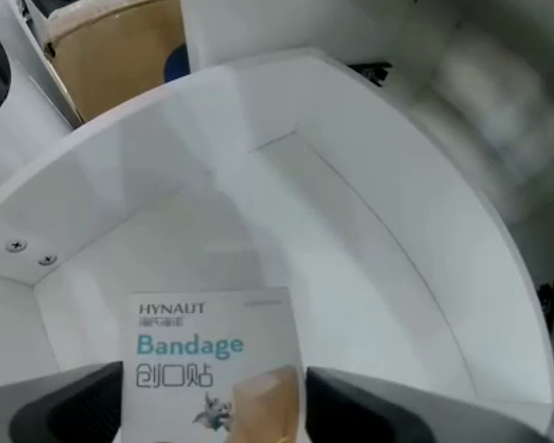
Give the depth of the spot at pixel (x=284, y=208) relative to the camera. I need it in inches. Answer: The spot at pixel (x=284, y=208) sits about 7.1 in away.
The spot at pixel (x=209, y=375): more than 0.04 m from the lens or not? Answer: yes
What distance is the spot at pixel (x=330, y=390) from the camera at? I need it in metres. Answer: Estimated at 0.070 m.
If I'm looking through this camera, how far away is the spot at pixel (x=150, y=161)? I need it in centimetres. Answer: It's roughly 13.3 cm from the lens.
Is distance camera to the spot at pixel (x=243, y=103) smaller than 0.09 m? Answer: no
